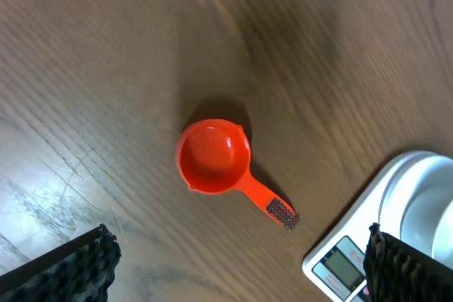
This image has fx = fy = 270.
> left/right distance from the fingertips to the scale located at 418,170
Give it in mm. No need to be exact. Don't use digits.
Right by one hundred ninety-three millimetres
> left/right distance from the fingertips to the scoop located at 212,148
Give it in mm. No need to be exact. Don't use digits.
Left by twenty-eight millimetres
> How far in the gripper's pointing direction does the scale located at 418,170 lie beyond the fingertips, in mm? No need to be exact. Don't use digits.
One hundred eighty-nine millimetres
